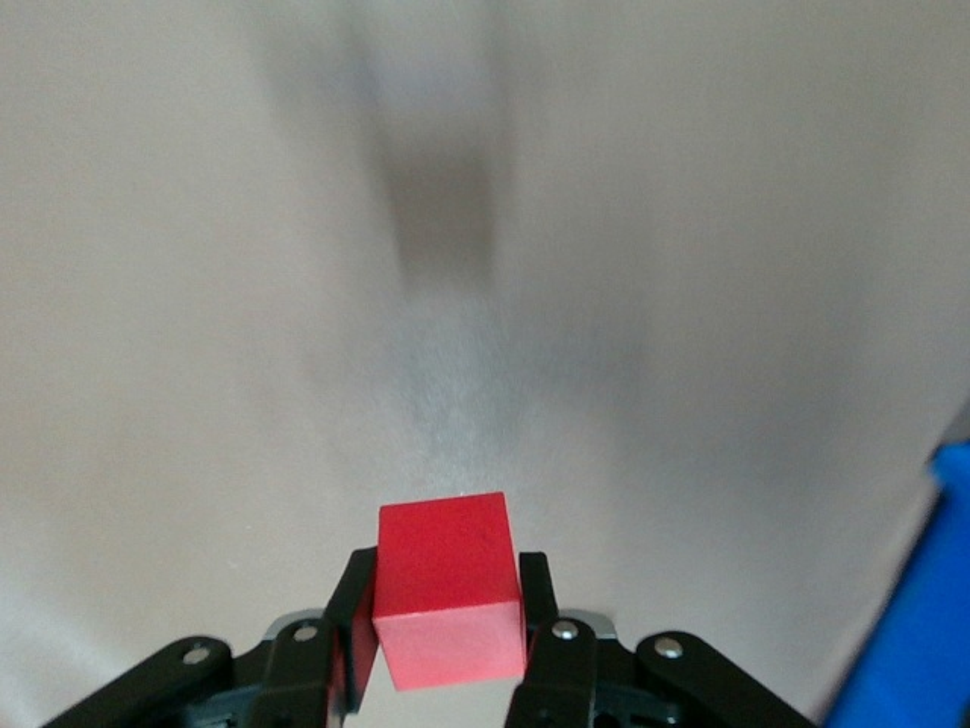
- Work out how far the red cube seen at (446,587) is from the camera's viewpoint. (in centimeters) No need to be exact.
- Roughly 14 centimeters from the viewpoint.
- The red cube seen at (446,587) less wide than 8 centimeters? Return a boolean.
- True
